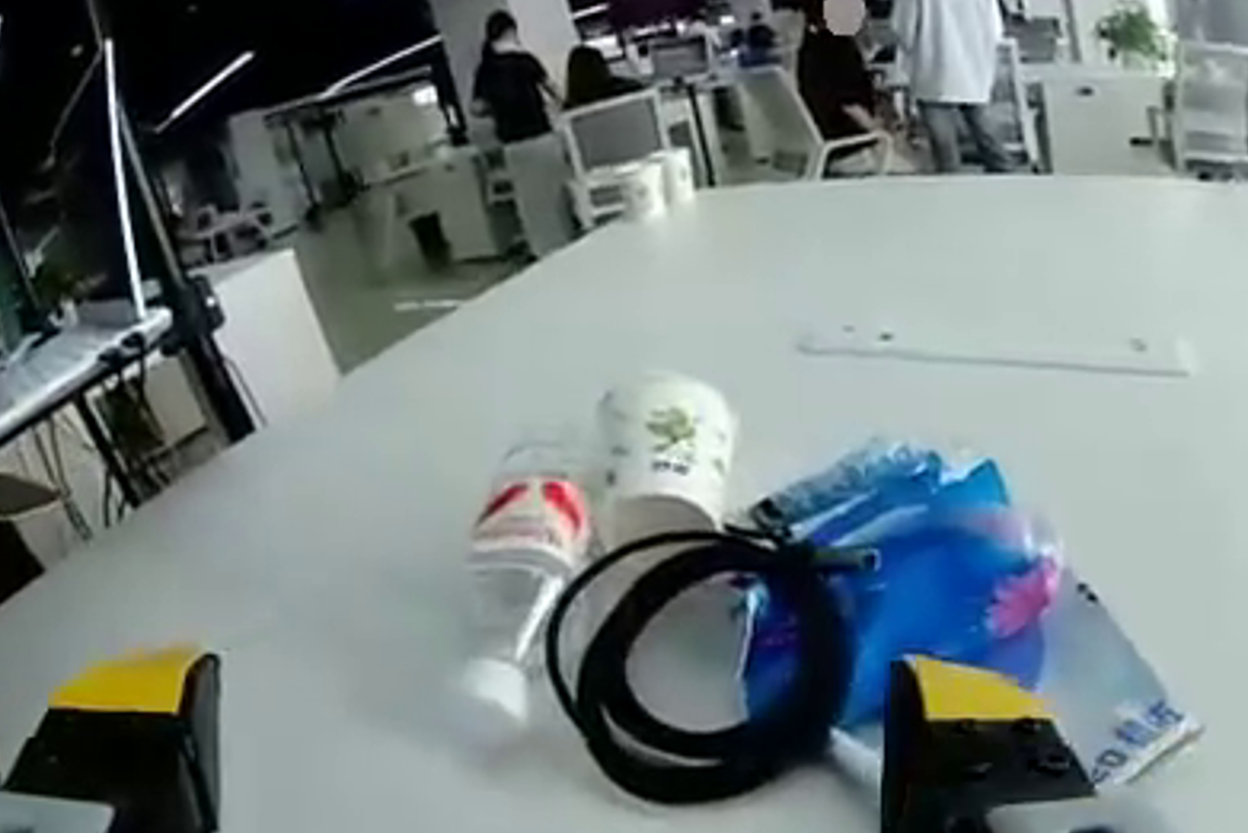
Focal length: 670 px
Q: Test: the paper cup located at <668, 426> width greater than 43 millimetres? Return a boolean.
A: True
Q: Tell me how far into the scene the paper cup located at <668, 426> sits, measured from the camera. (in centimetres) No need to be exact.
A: 31
